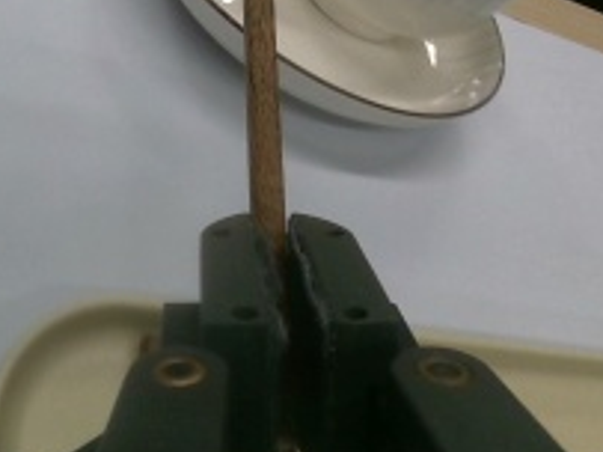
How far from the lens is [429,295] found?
249 millimetres

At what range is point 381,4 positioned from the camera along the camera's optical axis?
0.884 ft

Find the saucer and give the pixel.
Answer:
(351, 75)

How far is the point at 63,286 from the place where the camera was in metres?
0.174

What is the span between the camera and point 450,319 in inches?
9.76

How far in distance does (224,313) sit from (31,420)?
9.3 cm

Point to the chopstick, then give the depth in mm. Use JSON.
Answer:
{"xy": [262, 63], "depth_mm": 120}

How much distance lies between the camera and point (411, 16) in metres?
0.270

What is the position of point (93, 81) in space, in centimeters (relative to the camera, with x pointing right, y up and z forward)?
(-7.4, 5.1, 22.1)

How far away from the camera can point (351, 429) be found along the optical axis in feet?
0.258

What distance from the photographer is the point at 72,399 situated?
0.501 feet

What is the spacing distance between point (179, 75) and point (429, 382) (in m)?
0.198

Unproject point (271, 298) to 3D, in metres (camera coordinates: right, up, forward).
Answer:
(-0.004, -0.010, 0.085)

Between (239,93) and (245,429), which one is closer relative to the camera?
(245,429)

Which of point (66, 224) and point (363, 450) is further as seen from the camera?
point (66, 224)

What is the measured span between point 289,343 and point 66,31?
0.182 meters

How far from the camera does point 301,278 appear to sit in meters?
0.091

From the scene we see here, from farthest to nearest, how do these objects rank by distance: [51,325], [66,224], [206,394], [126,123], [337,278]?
[126,123], [66,224], [51,325], [337,278], [206,394]
